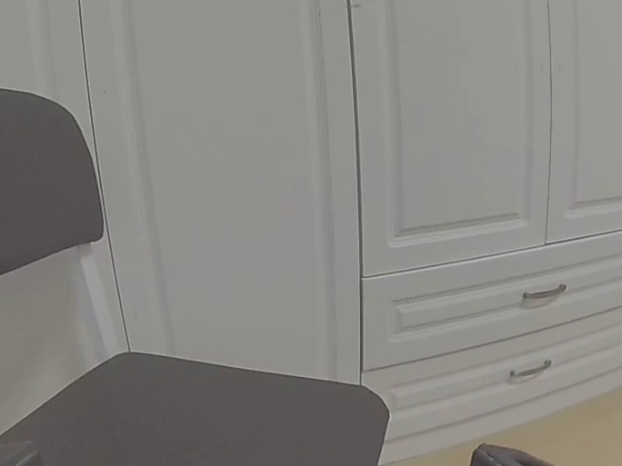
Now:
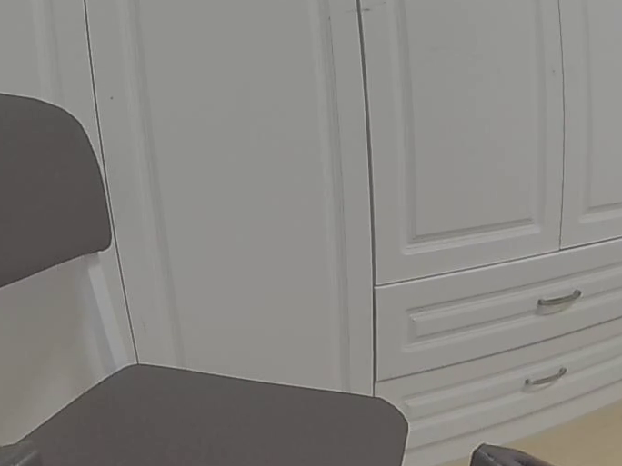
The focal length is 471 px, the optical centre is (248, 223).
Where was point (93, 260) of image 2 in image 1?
[85, 250]
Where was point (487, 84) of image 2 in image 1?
[475, 80]
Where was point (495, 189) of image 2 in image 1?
[481, 184]
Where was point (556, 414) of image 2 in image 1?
[542, 406]
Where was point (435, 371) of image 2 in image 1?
[420, 362]
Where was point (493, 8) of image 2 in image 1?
[482, 6]
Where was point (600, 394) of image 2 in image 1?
[585, 387]
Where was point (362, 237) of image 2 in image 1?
[349, 229]
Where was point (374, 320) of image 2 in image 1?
[361, 310]
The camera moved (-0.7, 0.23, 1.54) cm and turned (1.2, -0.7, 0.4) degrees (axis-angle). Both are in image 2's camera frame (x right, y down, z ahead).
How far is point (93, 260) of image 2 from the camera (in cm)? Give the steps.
Match in image 1: (85, 250)
Lens distortion: small
Corrected for the turn = (85, 250) rotated by (-1.2, 0.7, -0.4) degrees = (91, 261)
Disparity in x = 91 - 93 = -2 px, too small to triangulate
Estimated depth ≈ 59.6 cm
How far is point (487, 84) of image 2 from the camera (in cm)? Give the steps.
Match in image 1: (475, 80)
Lens distortion: too large to triangulate
Estimated depth ≈ 71.7 cm
